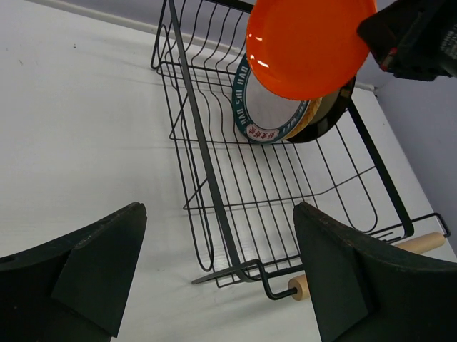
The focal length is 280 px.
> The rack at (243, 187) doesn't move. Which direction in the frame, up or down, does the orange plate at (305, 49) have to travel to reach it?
down
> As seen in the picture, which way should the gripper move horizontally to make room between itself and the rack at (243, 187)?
left
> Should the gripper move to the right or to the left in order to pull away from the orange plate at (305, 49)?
left
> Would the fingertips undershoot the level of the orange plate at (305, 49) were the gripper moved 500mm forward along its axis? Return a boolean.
false
